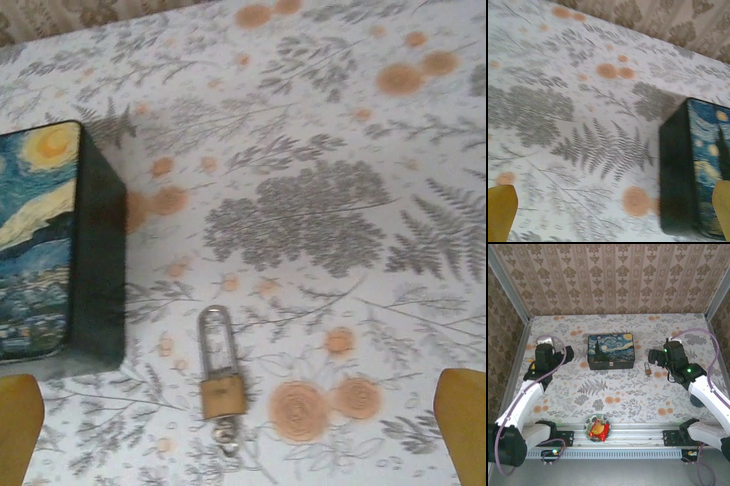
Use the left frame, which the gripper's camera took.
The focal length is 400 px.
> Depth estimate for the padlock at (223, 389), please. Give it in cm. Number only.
27.0
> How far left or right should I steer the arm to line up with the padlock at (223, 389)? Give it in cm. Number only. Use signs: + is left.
0.7
